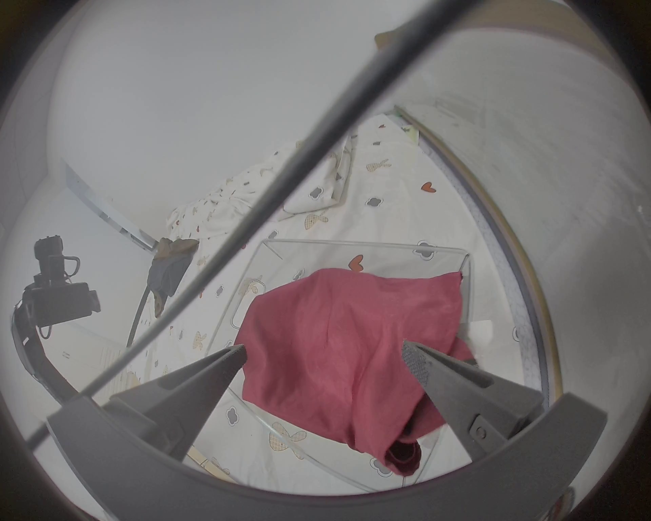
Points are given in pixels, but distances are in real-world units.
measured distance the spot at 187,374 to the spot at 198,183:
155.9 cm
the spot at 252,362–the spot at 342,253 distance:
28.2 cm
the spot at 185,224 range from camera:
110.0 cm
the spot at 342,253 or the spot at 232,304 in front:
The spot at 232,304
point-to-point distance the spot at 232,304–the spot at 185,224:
127.9 cm
